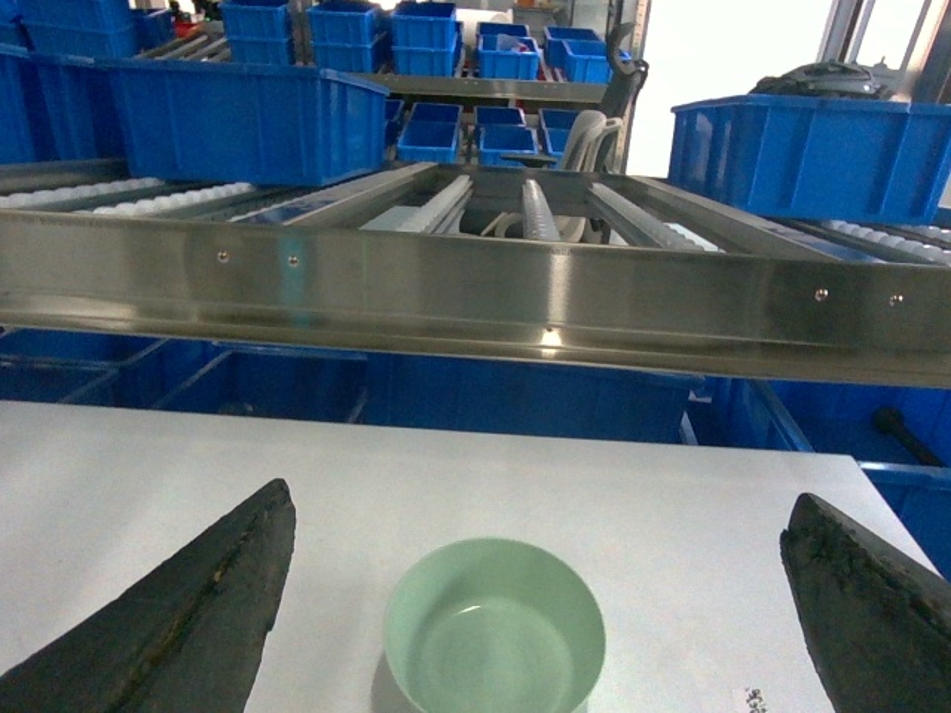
Q1. Say whether the green bowl is less than 20 in from the pincer tips.
A) Yes
B) No
A1. A) Yes

